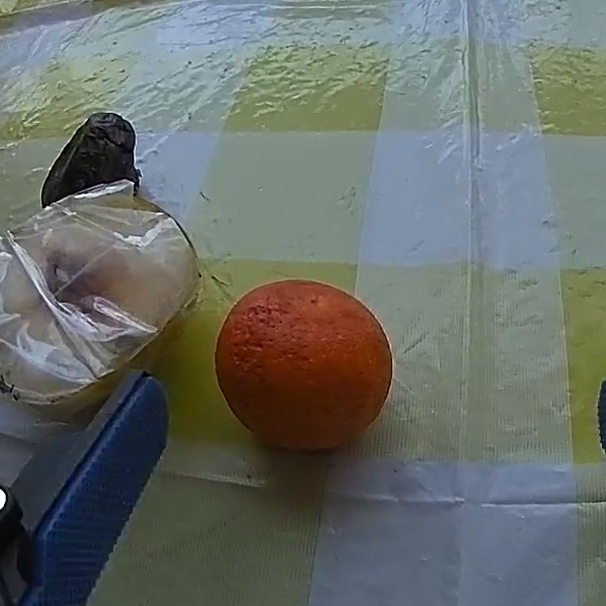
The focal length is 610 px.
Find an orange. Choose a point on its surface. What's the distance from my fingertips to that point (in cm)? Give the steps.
Where the fingertips would meet: pixel (389, 384), depth ≈ 12.9 cm
Orange: pixel (304, 362), depth ≈ 11.5 cm
Forward = object depth − fingertip depth = 11.5 − 12.9 = -1.4 cm
Right of the fingertips ≈ -1.7 cm
Down from the fingertips ≈ -0.8 cm
Total distance = √(forward² + right² + down²) = √((-1.4)² + (-1.7)² + (-0.8)²) = 2.3 cm
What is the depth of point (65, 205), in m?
0.151
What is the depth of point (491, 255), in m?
0.167
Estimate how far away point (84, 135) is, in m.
0.167
